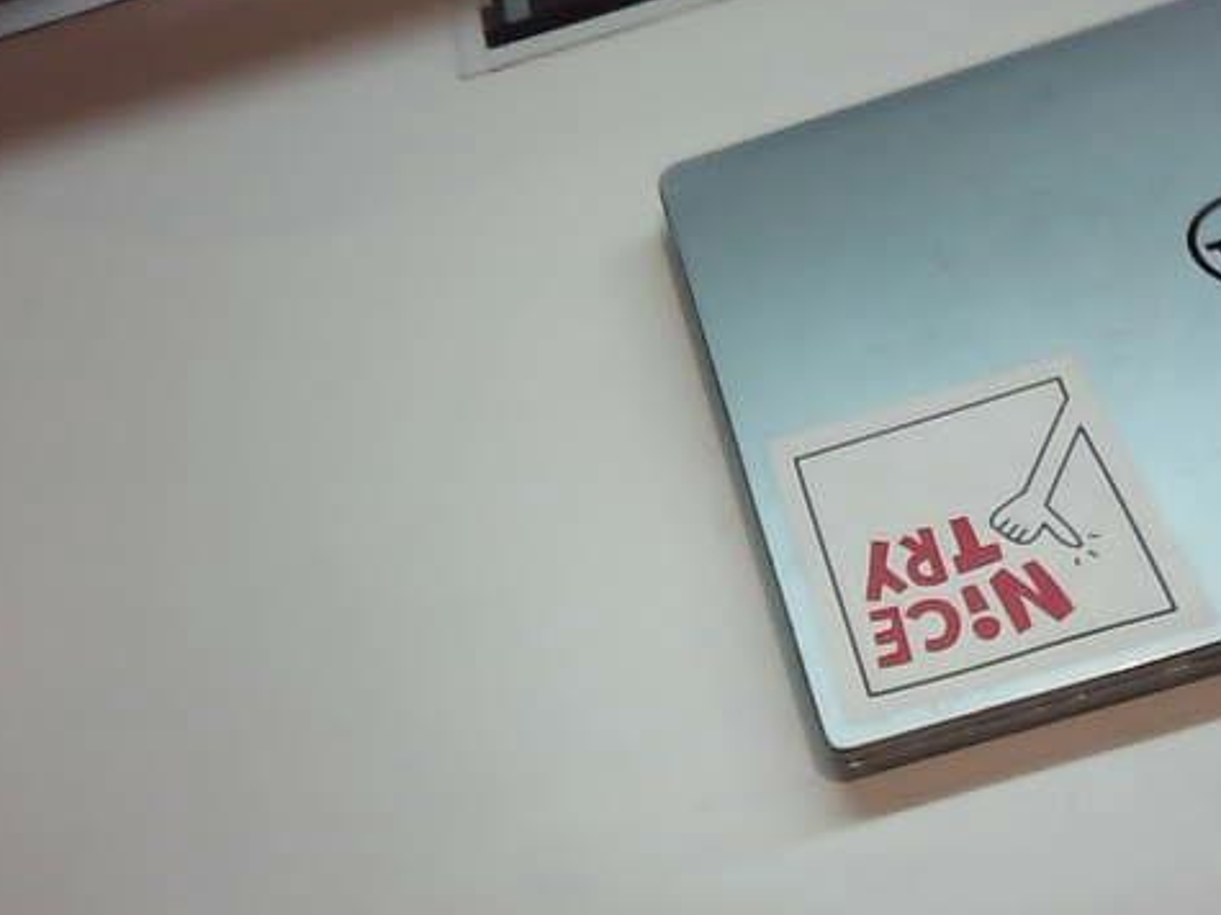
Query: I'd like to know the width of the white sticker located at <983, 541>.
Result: 8.7 cm
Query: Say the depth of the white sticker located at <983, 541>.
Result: 29.6 cm
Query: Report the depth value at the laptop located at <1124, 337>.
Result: 32.3 cm
